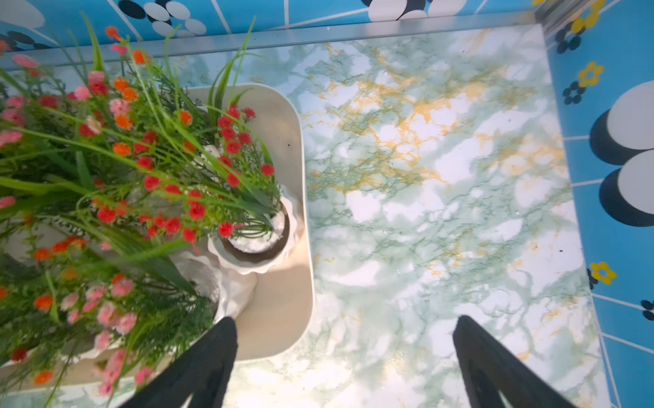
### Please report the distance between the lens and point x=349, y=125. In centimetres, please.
31.8 cm

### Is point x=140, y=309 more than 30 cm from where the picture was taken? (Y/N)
N

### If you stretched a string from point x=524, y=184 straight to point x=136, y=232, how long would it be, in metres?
0.457 m

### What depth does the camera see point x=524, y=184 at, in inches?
13.1 in

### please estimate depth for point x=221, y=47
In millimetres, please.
319 mm

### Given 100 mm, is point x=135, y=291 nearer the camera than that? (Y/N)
N

